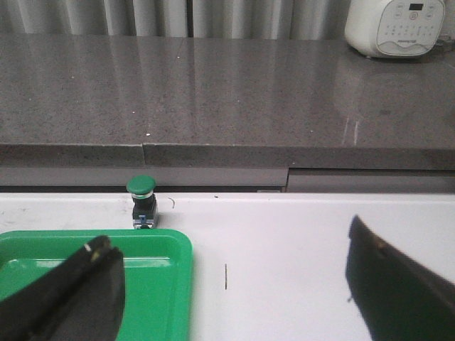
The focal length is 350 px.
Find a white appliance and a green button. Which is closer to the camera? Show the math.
White appliance: pixel (386, 28), depth ≈ 82.6 cm
Green button: pixel (141, 185), depth ≈ 46.9 cm
Compare the depths: 46.9 < 82.6
Closer: green button
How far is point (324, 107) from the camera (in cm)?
65.0
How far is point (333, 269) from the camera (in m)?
0.451
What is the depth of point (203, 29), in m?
1.061
